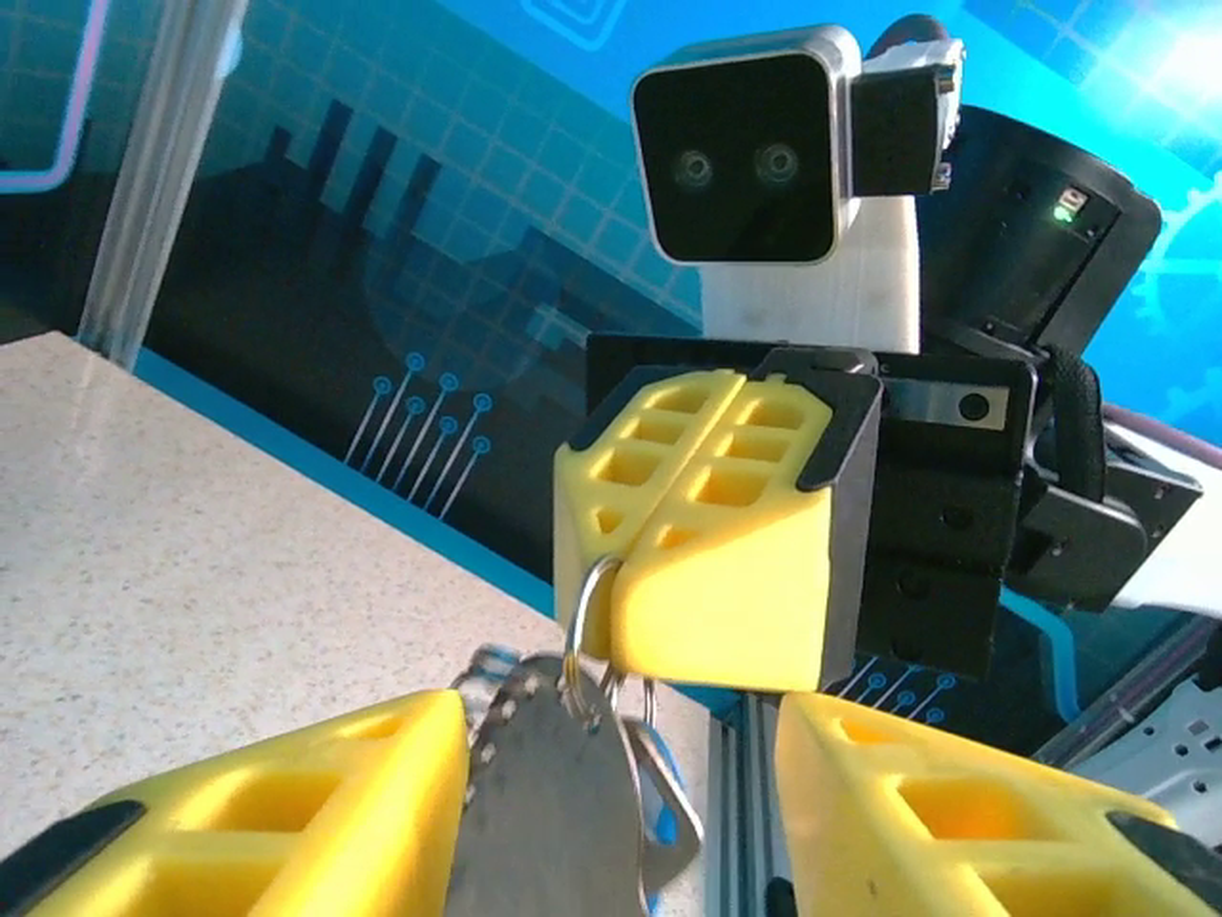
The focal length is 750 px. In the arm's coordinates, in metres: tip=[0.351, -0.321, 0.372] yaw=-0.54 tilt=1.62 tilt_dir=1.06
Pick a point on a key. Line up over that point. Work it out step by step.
Key: pixel (548, 831)
Going straight down, the gripper lands at: (566, 804)
Error right in the image ≈ 0.001 m
Error up in the image ≈ -0.001 m
Image right, in the arm's axes = (cos(yaw), sin(yaw)) = (cos(-0.54), sin(-0.54)) = (0.858, -0.514)
Image up, in the arm's axes = (-sin(yaw), cos(yaw)) = (0.514, 0.858)
Move = error right × image right + error up × image up = 0.001 × (0.858, -0.514) + (-0.001) × (0.514, 0.858) = (0.000, -0.001) m
New position = tip + move = (0.351, -0.321) + (0.000, -0.001) = (0.351, -0.322) m
Distance to move = √(0.000² + (-0.001)²) = 0.001 m
Lined up before moving (within 0.02 m)? 0.001 < 0.02, so yes
